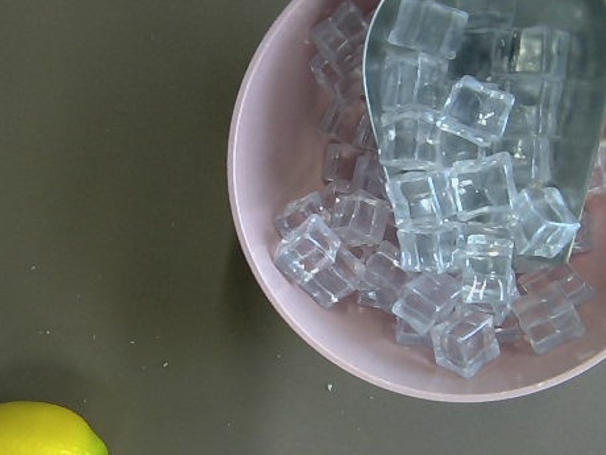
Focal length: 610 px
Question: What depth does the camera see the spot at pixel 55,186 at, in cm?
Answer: 36.2 centimeters

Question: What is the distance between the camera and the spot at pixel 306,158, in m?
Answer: 0.336 meters

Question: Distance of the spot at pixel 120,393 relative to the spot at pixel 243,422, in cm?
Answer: 7.6 centimeters

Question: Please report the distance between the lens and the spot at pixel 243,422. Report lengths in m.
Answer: 0.363 meters

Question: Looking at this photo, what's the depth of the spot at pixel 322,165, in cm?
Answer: 34.1 centimeters

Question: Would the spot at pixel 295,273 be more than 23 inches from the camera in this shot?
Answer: No

